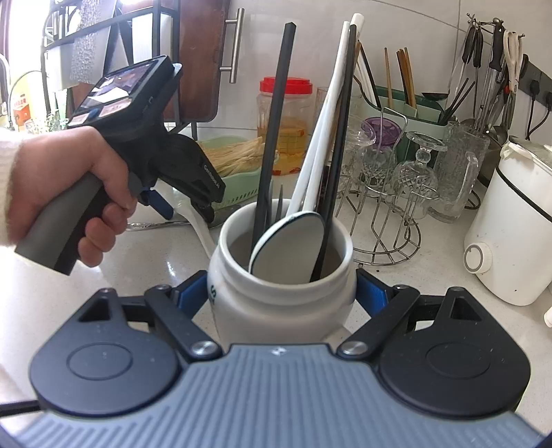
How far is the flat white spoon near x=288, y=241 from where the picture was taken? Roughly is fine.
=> 0.10 m
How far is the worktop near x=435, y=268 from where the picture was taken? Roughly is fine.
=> 0.28 m
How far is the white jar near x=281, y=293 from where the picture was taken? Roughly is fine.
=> 0.09 m
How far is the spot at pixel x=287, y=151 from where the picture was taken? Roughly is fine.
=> 0.43 m
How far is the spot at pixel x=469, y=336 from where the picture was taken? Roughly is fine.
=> 0.05 m
